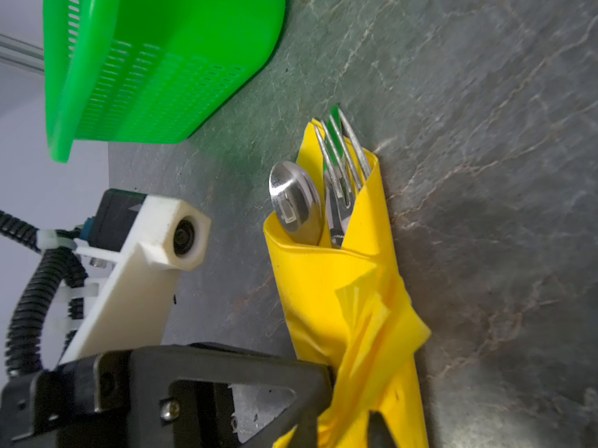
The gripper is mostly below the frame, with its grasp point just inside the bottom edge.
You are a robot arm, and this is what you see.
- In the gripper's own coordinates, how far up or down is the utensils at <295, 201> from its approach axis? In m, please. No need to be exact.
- You'd move 0.04 m up.
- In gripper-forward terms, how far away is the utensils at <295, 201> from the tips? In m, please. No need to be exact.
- 0.09 m forward.
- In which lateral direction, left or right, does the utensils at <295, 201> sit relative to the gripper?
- From what I can see, left.
